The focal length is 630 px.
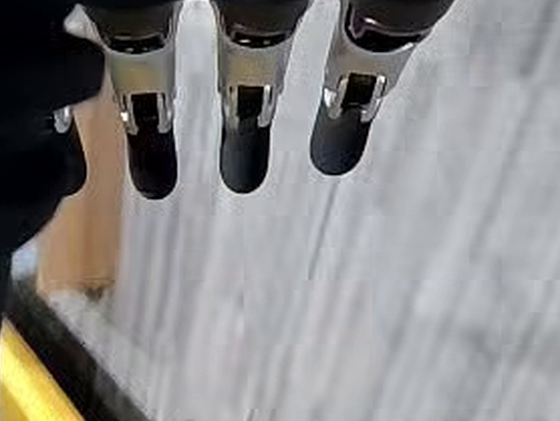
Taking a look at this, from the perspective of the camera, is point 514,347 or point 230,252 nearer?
point 514,347

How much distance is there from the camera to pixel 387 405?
0.657 m

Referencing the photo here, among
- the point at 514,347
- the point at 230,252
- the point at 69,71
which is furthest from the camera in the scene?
the point at 230,252

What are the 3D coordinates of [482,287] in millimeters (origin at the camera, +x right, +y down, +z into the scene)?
(173, 67, 565)

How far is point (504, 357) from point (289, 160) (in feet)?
0.956

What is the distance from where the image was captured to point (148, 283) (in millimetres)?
919

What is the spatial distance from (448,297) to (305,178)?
0.639ft

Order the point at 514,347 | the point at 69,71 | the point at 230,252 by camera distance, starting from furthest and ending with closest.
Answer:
1. the point at 230,252
2. the point at 514,347
3. the point at 69,71

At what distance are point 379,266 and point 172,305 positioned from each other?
36.3 centimetres

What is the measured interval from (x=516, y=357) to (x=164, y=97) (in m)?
0.482

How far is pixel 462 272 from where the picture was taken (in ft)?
1.889

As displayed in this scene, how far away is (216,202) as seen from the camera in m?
0.791

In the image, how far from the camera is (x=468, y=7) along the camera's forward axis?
535mm

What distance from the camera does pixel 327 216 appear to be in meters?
0.675

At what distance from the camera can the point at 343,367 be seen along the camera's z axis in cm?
69.2

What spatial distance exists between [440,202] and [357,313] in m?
0.154

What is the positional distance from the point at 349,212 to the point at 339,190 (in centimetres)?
2.5

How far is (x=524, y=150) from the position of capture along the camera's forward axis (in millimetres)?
523

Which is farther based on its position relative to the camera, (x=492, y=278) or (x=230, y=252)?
(x=230, y=252)

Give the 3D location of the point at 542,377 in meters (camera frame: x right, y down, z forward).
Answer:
(0.216, 0.140, 0.543)

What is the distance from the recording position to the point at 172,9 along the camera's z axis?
133 millimetres

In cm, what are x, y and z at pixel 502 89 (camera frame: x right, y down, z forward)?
(17.0, -9.1, 52.8)
